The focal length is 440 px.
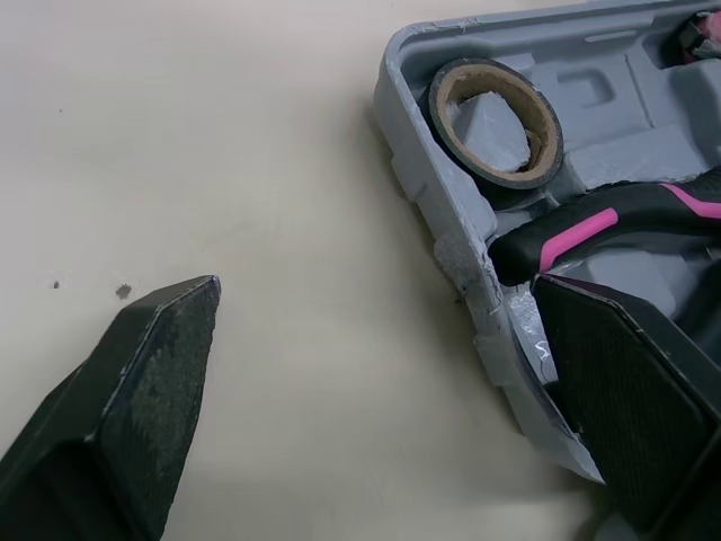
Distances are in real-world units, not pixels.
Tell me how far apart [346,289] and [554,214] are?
0.185 feet

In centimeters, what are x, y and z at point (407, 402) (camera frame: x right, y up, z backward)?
(1.1, -3.2, -10.7)

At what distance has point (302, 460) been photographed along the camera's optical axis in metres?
0.097

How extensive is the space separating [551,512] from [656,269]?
0.077 metres

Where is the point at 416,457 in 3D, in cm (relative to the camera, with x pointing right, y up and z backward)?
(1.3, -4.4, -10.4)

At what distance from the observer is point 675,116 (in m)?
0.155

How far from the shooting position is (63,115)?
108 millimetres

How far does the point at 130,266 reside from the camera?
0.101 m

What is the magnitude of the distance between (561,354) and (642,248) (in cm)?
7.1

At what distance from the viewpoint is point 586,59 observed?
0.496ft

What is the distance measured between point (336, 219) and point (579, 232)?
0.062 meters

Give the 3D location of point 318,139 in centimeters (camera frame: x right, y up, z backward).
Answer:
(-1.2, 3.7, -12.5)

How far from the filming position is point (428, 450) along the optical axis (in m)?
0.105

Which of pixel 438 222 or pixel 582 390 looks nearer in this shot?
pixel 582 390

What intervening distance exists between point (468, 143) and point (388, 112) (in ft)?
0.073

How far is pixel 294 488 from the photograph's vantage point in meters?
0.095

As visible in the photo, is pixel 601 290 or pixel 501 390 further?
pixel 501 390

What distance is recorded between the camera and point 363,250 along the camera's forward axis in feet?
0.385

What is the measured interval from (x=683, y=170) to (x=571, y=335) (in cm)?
9.5

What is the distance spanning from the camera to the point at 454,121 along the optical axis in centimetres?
12.1
